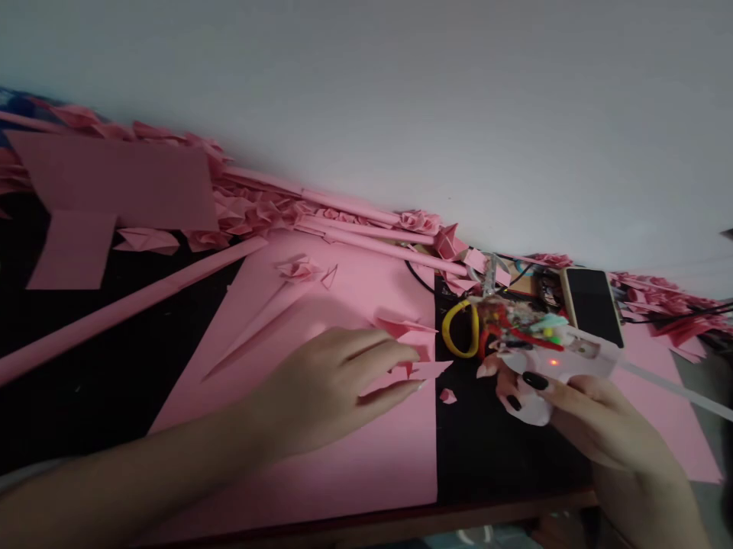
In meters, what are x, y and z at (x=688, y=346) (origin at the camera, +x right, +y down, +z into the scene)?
(0.605, 0.182, 0.376)

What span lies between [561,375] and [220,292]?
0.295 metres

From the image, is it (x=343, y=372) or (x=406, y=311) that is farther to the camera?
(x=406, y=311)

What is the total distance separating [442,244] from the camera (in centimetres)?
31.9

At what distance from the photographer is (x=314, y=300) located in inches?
10.09

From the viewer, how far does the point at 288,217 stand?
257 millimetres

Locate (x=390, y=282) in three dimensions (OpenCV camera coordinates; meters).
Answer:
(0.032, 0.014, 0.298)

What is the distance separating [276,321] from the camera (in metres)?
0.236

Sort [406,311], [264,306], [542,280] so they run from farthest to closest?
[542,280]
[406,311]
[264,306]

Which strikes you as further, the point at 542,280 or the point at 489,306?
the point at 542,280

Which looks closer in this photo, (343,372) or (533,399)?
(343,372)

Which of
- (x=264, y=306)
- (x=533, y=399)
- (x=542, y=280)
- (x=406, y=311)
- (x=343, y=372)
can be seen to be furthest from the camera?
(x=542, y=280)

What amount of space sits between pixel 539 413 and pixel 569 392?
1.92 inches

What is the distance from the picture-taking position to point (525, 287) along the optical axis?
1.258ft

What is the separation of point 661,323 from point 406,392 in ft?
1.941

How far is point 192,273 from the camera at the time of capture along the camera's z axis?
0.760ft

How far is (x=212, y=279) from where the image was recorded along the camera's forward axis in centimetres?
24.4

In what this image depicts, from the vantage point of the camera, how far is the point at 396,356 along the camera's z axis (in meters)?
0.154

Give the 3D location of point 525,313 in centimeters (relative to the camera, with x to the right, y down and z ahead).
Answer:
(11.7, 3.8, 16.2)

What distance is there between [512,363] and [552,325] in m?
0.062

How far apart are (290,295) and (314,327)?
0.050 meters

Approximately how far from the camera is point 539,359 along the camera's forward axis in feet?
0.539

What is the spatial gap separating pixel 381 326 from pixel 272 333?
0.104 meters
